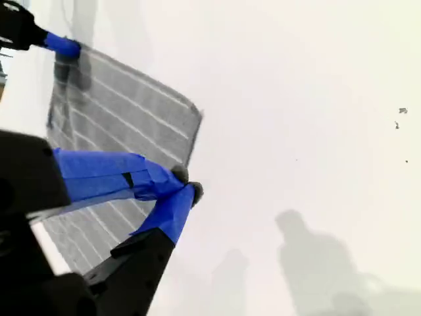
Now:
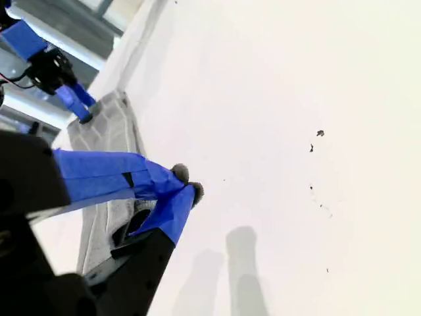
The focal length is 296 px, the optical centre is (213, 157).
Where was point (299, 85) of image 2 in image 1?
[363, 60]
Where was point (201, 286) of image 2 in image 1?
[309, 251]
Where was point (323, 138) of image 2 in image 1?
[410, 115]
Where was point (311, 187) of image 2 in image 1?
[406, 161]
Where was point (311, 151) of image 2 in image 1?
[397, 128]
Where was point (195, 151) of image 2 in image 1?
[245, 131]
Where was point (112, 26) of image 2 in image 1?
out of view
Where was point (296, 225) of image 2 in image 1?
[399, 194]
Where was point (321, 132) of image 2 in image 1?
[404, 110]
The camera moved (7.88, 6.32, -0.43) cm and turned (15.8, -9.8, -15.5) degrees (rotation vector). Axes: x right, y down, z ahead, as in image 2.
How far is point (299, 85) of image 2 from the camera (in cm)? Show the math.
Same point in image 1: (363, 60)
Lens distortion: small
Corrected for the turn = (363, 60) rotated by (-15.8, 9.8, 15.5) degrees = (438, 192)
Disparity in x = 438 - 299 = 139 px
Pixels from centre = 438 - 213 = 225 px
Depth = (focal length * move right - pixels from centre * move ahead) / disparity = (296 * 7.88 - 225 * (-0.43)) / 139 = (2332.48 - (-96.75)) / 139 = 2429.23 / 139 = 17.5 cm
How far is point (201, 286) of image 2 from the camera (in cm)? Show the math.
Same point in image 1: (309, 251)
Lens distortion: small
Corrected for the turn = (309, 251) rotated by (-15.8, 9.8, 15.5) degrees = (340, 401)
Disparity in x = 340 - 201 = 139 px
Pixels from centre = 340 - 213 = 127 px
Depth = (focal length * move right - pixels from centre * move ahead) / disparity = (296 * 7.88 - 127 * (-0.43)) / 139 = (2332.48 - (-54.61)) / 139 = 2387.09 / 139 = 17.2 cm
